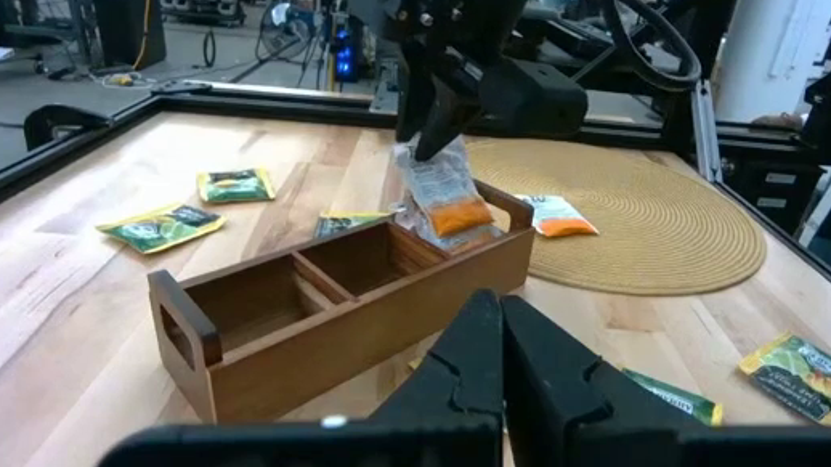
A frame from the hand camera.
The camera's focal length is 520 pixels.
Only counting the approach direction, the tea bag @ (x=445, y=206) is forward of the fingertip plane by 26 cm.
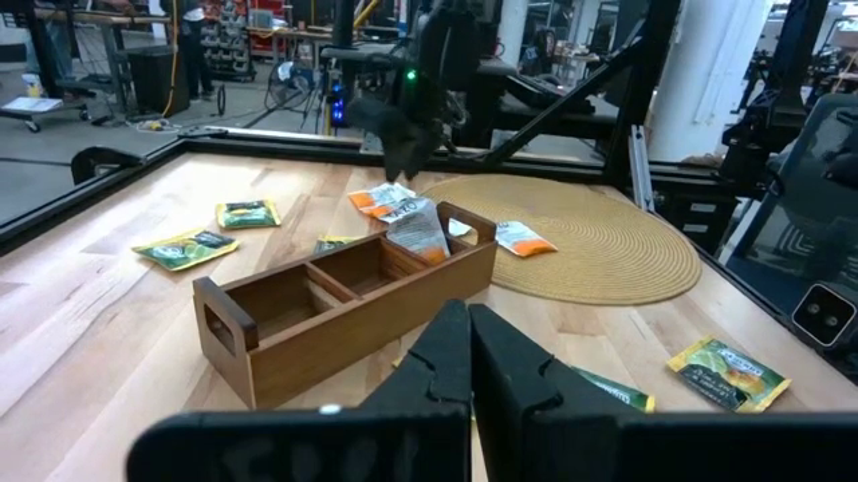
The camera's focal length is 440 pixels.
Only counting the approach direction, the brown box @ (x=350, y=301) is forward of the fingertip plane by 17 cm.
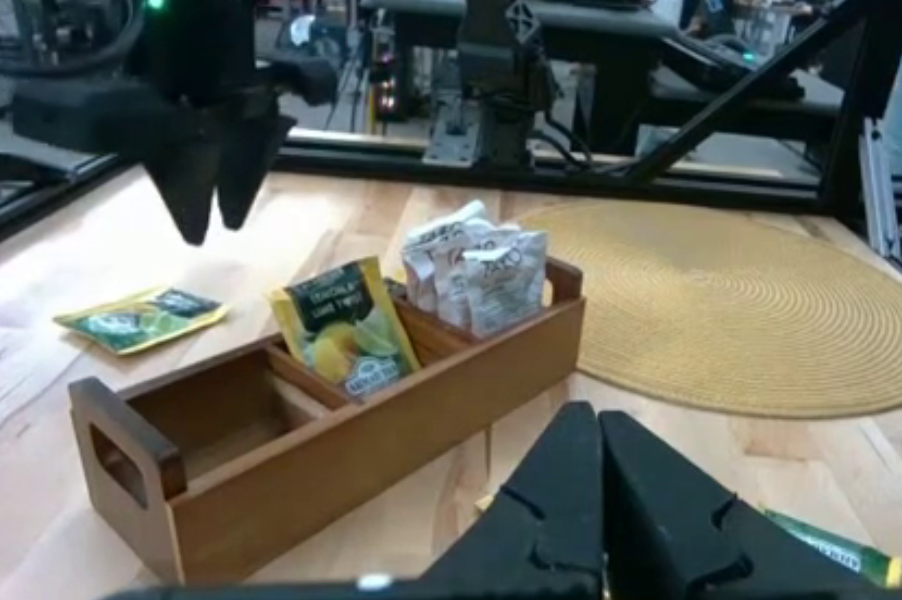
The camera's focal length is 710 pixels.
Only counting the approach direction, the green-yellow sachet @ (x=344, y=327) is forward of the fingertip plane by 23 cm.
